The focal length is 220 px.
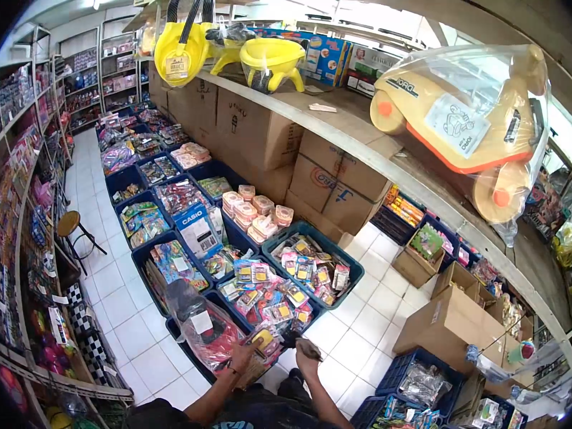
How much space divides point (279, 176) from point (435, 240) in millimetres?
1886

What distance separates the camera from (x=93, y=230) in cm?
192.3

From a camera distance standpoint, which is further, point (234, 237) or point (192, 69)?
point (234, 237)

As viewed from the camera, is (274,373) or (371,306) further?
(371,306)

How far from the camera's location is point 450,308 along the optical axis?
42.57 inches

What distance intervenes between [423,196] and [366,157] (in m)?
0.14

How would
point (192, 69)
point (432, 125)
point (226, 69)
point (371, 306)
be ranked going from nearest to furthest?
point (432, 125) < point (192, 69) < point (226, 69) < point (371, 306)

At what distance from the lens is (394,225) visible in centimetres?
249.6

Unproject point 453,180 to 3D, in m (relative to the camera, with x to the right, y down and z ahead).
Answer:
(0.424, -0.086, 0.436)

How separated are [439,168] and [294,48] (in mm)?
538

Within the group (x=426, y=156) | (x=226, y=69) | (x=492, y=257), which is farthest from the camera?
(x=226, y=69)

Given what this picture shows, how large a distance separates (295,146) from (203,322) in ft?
4.67

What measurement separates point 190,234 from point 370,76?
1.58m

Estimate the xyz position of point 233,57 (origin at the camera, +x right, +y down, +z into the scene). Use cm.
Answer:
(-23.2, -67.0, 74.3)

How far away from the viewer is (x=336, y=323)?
64.65 inches

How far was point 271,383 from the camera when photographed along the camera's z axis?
1.25m

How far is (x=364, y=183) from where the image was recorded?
141.2 centimetres

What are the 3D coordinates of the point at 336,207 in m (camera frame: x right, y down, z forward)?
(0.378, -0.052, 1.628)

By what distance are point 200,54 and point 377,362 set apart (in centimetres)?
223.5

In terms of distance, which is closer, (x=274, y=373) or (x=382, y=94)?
(x=382, y=94)

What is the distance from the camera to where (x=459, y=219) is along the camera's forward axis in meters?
0.31

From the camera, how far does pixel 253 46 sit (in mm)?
485

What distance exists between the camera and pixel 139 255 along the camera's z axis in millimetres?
1518
